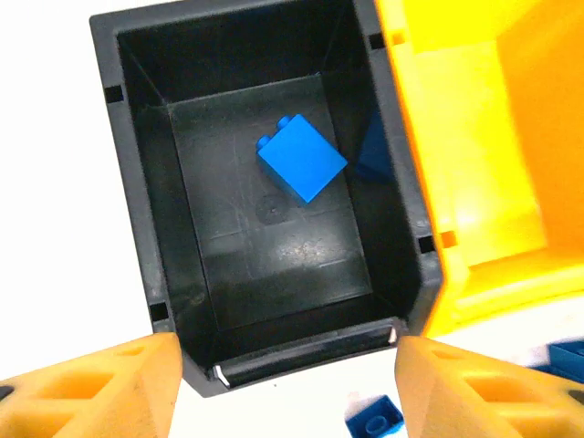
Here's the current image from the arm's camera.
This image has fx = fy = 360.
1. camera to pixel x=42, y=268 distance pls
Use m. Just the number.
0.214
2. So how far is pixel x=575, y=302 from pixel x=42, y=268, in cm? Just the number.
34.0
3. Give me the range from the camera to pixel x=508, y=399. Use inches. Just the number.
2.8
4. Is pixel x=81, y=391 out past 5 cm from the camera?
yes
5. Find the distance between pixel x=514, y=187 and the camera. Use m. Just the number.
0.234
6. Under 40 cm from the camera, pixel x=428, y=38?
yes
